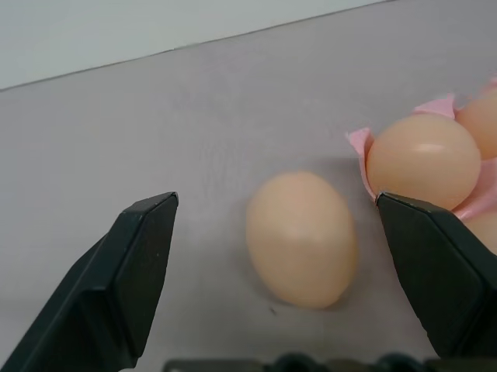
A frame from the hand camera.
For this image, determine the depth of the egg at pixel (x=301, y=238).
9.3 cm
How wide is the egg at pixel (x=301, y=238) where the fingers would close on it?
3.5 cm
